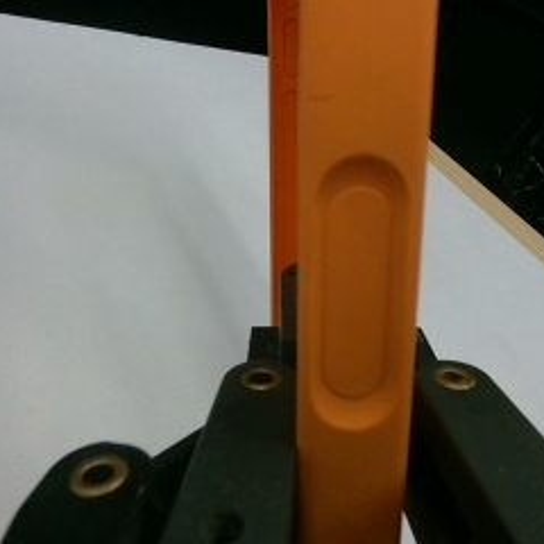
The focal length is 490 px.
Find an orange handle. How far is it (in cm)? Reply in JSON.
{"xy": [368, 39], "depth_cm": 4.9}
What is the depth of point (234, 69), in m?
0.53
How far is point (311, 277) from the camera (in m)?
0.06
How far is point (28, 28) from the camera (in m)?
0.43
